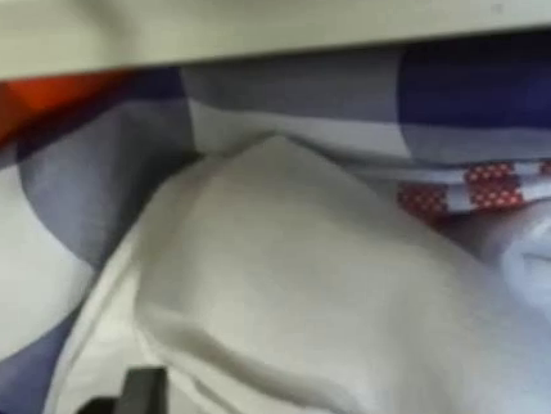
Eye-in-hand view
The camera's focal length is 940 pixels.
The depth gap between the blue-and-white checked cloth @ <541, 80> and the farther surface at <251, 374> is 33 mm.
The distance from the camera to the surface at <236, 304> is 182 mm.
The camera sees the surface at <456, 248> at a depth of 182 mm.
